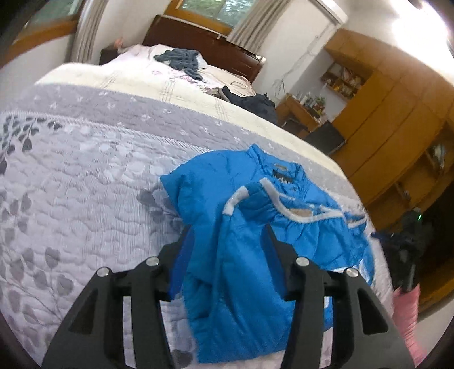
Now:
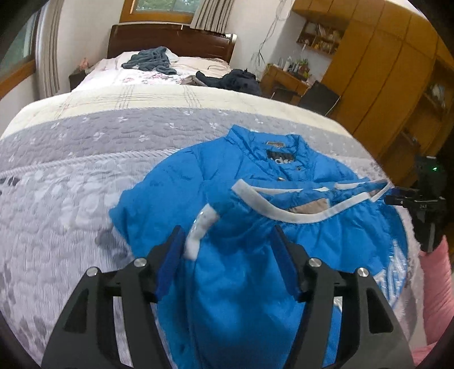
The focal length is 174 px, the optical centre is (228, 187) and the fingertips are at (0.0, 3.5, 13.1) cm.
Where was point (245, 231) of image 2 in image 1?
[259, 209]
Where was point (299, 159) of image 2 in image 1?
[296, 183]
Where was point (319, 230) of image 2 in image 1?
[303, 228]
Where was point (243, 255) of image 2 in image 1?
[254, 225]
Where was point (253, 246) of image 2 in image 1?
[260, 221]
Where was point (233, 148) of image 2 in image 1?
[251, 161]
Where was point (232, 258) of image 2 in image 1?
[249, 223]
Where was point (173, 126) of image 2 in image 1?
[206, 131]
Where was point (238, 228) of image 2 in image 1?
[257, 205]
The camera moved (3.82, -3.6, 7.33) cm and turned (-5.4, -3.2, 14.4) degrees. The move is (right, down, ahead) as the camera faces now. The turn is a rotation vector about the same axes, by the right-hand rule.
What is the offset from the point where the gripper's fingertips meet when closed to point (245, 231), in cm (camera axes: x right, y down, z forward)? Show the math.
Same point in image 1: (259, 209)
Lens distortion: small
Corrected for the turn = (259, 209) rotated by (5.4, 3.2, -14.4) degrees = (271, 183)
Disparity in y = 183 - 231 = -48 px
Pixels from centre = 183 - 187 = -4 px
Depth = (focal length · move down - pixels from centre · move ahead) / disparity = (174 · (-3.6) - (-4) · 7.33) / (-48) = (-626.4 - (-29.32)) / (-48) = -597.08 / (-48) = 12.4 cm
Right of the camera = (x - centre x) · depth / focal length = (245 - 228) · 12.4 / 174 = 1.2 cm
Down from the camera = (y - centre y) · depth / focal length = (231 - 187) · 12.4 / 174 = 3.1 cm
Offset = (right, down, depth) - fingertips = (1.2, 3.1, 12.4) - (0.0, 3.5, 13.1) = (1.2, -0.4, -0.7) cm
Is that point where the fingertips would close? yes
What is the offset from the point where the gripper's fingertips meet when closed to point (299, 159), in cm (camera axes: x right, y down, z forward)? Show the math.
Same point in image 1: (296, 183)
Lens distortion: small
Corrected for the turn = (296, 183) rotated by (5.4, 3.2, -14.4) degrees = (303, 148)
Disparity in y = 148 - 159 = -11 px
Pixels from centre = 148 - 187 = -39 px
Depth = (focal length · move down - pixels from centre · move ahead) / disparity = (174 · (-3.6) - (-39) · 7.33) / (-11) = (-626.4 - (-285.87)) / (-11) = -340.53 / (-11) = 31.0 cm
Right of the camera ≈ 13.5 cm
Down from the camera ≈ -5.3 cm
Offset = (right, down, depth) - fingertips = (13.5, -5.3, 31.0) - (0.0, 3.5, 13.1) = (13.5, -8.8, 17.9) cm
Is that point where the fingertips would close? no
